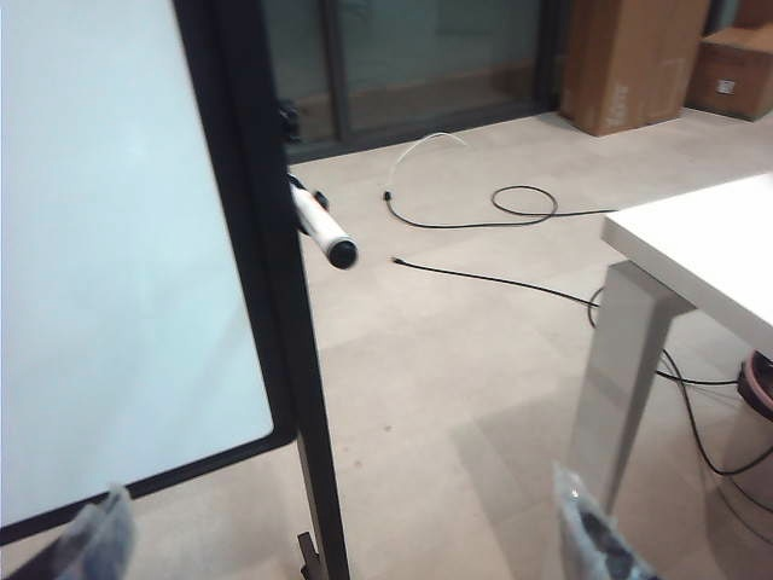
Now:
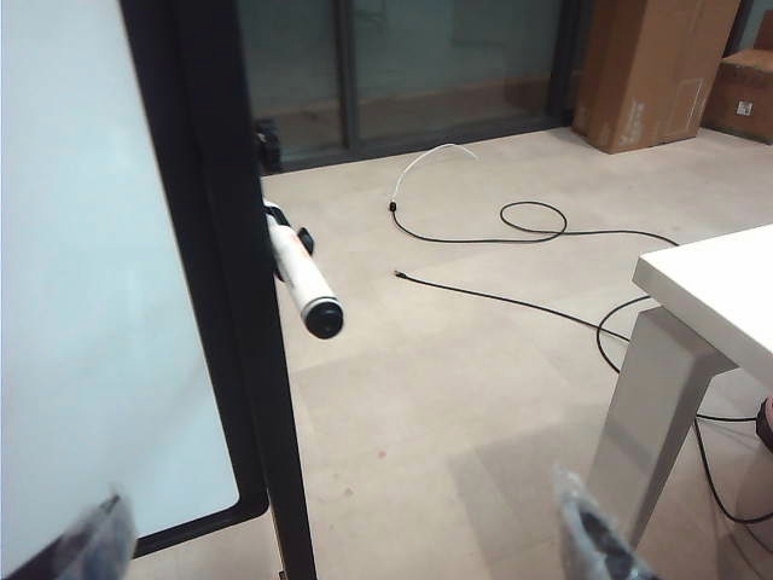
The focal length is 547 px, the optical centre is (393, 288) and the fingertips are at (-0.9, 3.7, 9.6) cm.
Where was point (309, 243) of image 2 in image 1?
[324, 203]
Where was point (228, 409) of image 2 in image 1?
[264, 346]
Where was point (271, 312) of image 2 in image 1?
[296, 259]
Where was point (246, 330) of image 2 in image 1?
[278, 274]
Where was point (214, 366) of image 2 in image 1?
[252, 307]
